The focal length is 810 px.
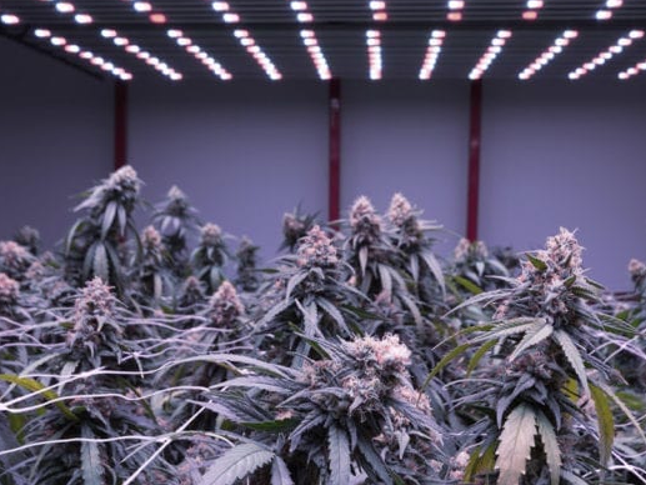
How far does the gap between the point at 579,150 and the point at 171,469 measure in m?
7.49

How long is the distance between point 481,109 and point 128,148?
12.2 feet

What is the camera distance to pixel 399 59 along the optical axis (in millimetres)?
6748

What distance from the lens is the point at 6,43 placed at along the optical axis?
837cm

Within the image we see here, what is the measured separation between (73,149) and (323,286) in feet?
24.8

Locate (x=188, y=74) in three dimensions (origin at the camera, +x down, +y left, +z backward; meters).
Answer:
(-1.59, 1.26, -7.86)

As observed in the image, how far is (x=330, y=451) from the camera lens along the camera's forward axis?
3.46 feet

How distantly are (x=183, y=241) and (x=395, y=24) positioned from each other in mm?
2129

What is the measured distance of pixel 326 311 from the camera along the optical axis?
5.55 ft

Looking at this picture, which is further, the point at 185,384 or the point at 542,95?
the point at 542,95

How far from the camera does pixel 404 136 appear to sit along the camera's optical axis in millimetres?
8502

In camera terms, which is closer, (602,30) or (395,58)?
(602,30)

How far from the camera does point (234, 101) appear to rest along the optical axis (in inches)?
342

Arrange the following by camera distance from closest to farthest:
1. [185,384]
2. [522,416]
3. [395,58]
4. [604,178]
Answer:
[522,416]
[185,384]
[395,58]
[604,178]

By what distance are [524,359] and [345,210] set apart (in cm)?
707

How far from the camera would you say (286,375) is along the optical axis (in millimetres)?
1216

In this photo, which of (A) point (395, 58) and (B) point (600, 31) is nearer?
(B) point (600, 31)

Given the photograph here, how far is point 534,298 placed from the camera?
115cm

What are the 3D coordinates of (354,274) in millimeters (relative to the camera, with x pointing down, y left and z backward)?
(79, -80, -2019)

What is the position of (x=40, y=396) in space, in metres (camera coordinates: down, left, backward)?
(0.33, 0.60, -1.82)

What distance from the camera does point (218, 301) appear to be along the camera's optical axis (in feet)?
7.09

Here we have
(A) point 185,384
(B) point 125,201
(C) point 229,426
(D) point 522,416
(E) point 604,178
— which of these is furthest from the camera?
(E) point 604,178

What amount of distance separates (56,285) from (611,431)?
2.07m
